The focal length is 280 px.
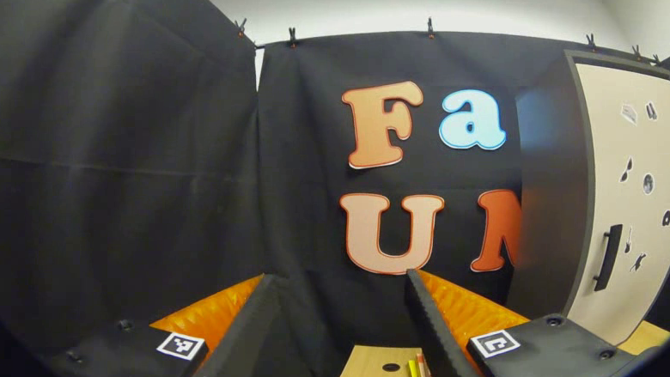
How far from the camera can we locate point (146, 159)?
49.0 centimetres

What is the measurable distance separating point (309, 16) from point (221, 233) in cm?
157.8

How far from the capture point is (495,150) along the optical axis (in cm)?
78.2

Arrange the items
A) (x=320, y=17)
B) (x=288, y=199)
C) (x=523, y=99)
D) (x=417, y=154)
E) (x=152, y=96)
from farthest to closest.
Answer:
(x=320, y=17) > (x=288, y=199) > (x=417, y=154) > (x=523, y=99) > (x=152, y=96)

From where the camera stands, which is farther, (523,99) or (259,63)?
(259,63)

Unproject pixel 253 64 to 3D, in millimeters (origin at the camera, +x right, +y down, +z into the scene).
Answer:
(-331, -551, 959)

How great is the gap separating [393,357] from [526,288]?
21.43 inches

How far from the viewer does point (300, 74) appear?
0.993 metres

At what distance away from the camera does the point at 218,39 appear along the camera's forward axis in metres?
0.710

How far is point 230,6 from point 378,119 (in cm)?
180.7

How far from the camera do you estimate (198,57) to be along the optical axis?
63.2 cm

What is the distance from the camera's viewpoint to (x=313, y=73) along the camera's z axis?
97.6 cm

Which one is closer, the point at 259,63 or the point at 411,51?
the point at 411,51

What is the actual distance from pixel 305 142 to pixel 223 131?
31.5cm

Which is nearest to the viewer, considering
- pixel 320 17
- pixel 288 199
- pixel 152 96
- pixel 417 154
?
pixel 152 96

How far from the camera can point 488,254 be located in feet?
2.520

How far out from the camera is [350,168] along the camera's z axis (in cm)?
92.1

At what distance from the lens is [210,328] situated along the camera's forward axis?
9.5cm

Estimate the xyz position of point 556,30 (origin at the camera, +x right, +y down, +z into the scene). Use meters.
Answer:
(1.492, -1.113, 1.071)

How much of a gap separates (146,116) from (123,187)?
0.612 feet

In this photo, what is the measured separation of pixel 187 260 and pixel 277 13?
1.808 m

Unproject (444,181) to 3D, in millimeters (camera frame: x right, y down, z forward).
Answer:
(348, -17, 827)
